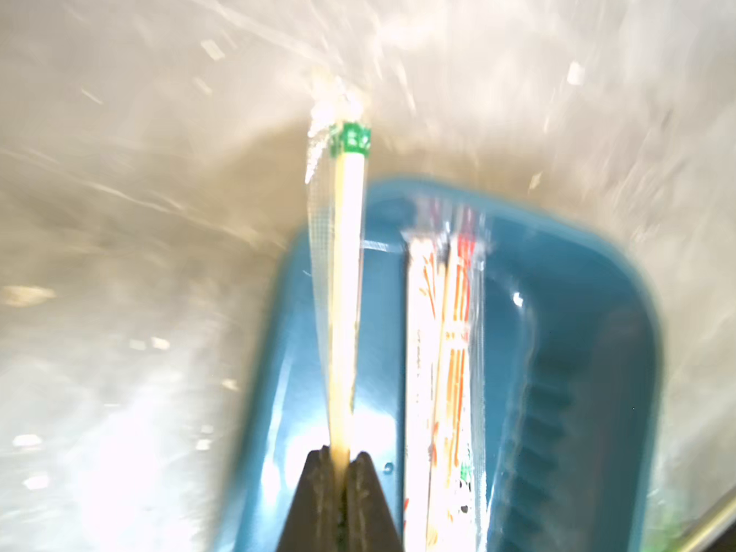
Work out which of the surface at 287,353 and the surface at 730,48 is closer to the camera.
surface at 287,353
Quick one: depth of the surface at 402,275 in cm?
19.6
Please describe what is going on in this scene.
A dark gripper at the bottom of the view holds a slim, pale stick with a green band near its tip, in clear plastic wrapping. Below it is a blue container holding similar slim items in clear wrapping with red and orange markings. The container sits on a shiny, mottled grey surface with pale flecks and bright reflections.
Length of the straight line joining the surface at 730,48 and the storage box at 589,297 in cm?
22.2
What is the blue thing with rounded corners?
It is an open plastic tray or bin.
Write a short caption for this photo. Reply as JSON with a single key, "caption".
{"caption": "A gripper holds a thin, plastic-wrapped stick over a blue tray with more wrapped items inside"}
What distance is the storage box at 589,297 from the camera at in cm?
18.9
